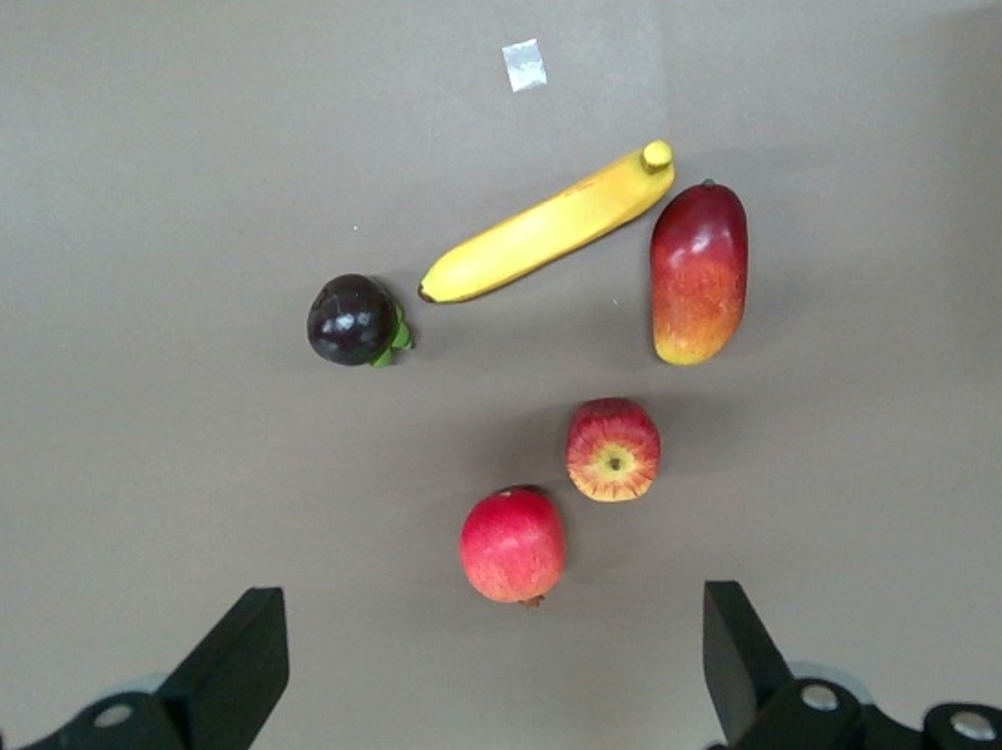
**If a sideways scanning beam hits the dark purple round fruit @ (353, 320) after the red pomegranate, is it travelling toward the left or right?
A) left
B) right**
A

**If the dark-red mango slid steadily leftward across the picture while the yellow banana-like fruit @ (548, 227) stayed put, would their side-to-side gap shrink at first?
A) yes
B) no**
A

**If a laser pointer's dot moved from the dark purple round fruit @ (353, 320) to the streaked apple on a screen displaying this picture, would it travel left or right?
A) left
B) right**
B

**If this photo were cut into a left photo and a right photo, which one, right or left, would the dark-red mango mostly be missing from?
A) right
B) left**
B

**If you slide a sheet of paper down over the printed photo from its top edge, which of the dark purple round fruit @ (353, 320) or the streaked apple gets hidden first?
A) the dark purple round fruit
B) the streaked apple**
A

